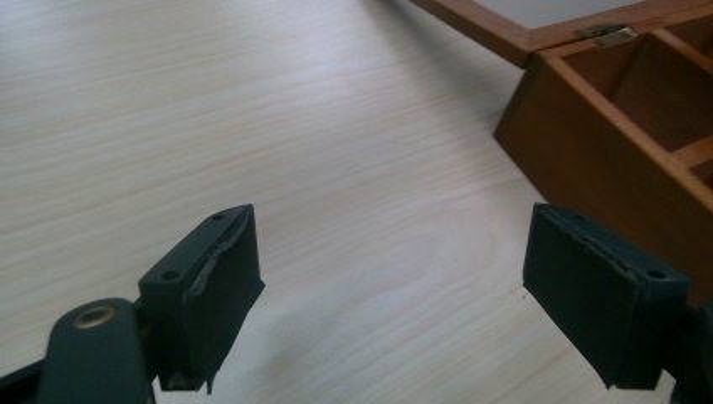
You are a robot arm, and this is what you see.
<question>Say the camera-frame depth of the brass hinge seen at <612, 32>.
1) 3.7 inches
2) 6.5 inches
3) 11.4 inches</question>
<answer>2</answer>
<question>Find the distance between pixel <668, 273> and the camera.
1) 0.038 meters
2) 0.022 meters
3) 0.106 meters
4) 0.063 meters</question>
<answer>4</answer>
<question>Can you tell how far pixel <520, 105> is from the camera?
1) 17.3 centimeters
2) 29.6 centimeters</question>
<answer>1</answer>
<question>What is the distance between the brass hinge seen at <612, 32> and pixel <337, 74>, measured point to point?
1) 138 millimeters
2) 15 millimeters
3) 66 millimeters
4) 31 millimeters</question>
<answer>1</answer>
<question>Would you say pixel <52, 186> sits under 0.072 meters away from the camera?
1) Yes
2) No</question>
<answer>2</answer>
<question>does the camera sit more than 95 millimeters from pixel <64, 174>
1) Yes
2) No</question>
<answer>1</answer>
